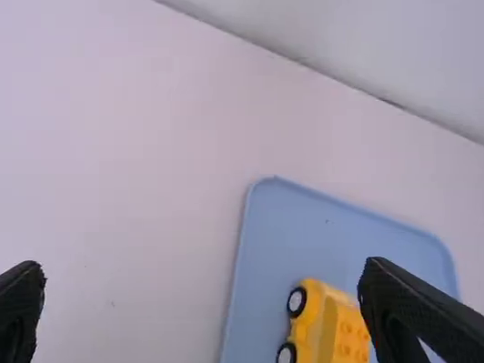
[INFO] the yellow taxi seen at <324, 327> lateral position vs fingertips: 0.098 m to the right
[INFO] sideways move to the blue tray seen at <274, 231>: 0.072 m to the right
[INFO] Hand cam up/down from the gripper's centerline for the yellow taxi seen at <324, 327>: down
